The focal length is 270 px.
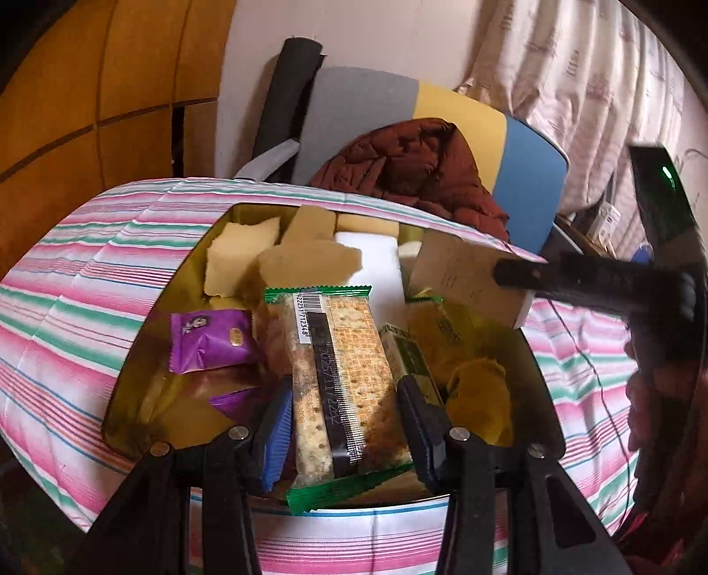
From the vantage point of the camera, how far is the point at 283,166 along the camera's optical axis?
91.6cm

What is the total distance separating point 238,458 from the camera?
6.7 centimetres

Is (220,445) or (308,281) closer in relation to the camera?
(220,445)

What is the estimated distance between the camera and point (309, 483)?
0.09 meters

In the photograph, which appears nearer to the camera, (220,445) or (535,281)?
(220,445)

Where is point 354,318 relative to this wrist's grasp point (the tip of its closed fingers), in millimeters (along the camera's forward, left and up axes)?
(8, -3, 30)

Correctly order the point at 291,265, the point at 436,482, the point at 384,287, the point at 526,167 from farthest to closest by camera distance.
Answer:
the point at 526,167 > the point at 384,287 > the point at 291,265 > the point at 436,482

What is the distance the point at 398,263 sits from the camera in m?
0.23

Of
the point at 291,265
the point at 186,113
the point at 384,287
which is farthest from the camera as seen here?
the point at 186,113

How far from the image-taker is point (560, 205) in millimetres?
1029

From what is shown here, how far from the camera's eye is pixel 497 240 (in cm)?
48.5

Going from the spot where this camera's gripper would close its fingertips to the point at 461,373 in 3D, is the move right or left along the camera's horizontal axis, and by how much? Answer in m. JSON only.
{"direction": "right", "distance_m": 0.064}

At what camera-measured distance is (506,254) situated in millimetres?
159

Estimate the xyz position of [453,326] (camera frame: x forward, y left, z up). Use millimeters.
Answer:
(229, -94, -16)

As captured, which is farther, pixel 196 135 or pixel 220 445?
pixel 196 135

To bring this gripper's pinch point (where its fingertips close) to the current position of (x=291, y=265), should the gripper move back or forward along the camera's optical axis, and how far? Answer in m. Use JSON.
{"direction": "forward", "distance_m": 0.045}

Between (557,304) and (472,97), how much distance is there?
1.03 meters

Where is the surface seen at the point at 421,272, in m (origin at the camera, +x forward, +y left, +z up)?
(0.222, -0.062, 0.031)

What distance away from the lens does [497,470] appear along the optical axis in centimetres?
6.2

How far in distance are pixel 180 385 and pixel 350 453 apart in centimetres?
13.7

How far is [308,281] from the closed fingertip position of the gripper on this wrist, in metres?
0.07

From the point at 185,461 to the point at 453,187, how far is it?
2.987 ft

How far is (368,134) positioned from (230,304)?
2.674 feet

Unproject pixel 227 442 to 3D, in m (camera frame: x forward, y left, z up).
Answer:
(0.070, 0.037, -0.041)

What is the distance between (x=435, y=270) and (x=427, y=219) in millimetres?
289

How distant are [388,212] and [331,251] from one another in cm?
28.9

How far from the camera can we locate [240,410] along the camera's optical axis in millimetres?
127
